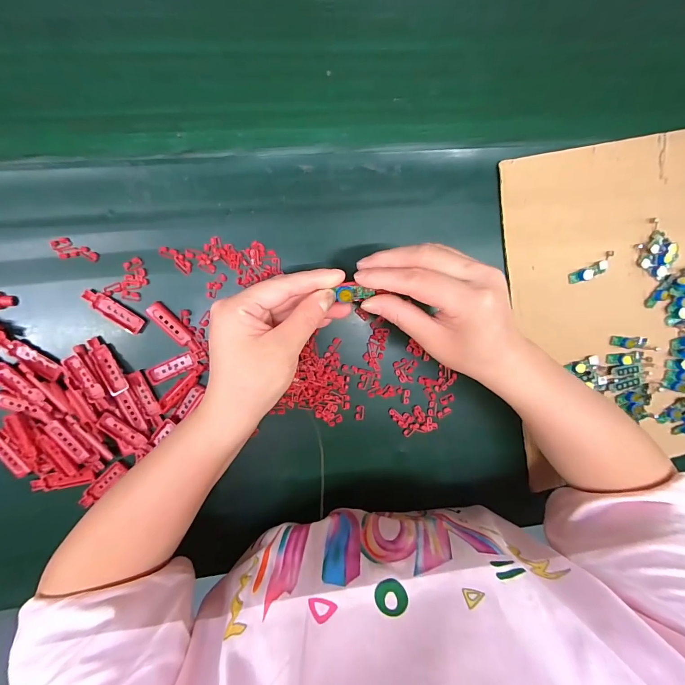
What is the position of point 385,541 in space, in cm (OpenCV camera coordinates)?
(3.2, 14.5, 25.3)

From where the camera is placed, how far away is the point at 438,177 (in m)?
0.325

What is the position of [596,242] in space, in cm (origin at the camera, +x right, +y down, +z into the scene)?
(26.1, -10.3, 35.7)

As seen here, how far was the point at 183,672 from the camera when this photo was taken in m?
0.213

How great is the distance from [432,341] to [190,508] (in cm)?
21.7

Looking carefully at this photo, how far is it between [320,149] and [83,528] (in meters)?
0.360

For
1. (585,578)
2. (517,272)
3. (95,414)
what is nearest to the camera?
(585,578)

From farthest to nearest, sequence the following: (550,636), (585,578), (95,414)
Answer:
1. (95,414)
2. (585,578)
3. (550,636)

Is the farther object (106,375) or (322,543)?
(106,375)

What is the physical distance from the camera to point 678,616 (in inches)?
7.99

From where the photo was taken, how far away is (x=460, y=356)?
0.239 m

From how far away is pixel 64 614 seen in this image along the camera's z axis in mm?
231

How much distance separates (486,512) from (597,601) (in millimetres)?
110

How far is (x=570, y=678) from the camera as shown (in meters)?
0.173

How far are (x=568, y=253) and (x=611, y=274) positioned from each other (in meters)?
0.055

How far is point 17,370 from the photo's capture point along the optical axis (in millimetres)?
302

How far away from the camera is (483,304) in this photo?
0.212m

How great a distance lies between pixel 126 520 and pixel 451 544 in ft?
0.759

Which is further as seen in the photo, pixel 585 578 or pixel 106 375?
pixel 106 375

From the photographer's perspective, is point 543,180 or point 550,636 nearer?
point 550,636

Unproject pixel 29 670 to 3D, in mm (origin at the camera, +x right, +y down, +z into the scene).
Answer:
(-191, 200, 212)

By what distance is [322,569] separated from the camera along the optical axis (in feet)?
0.745

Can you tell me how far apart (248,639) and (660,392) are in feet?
1.508
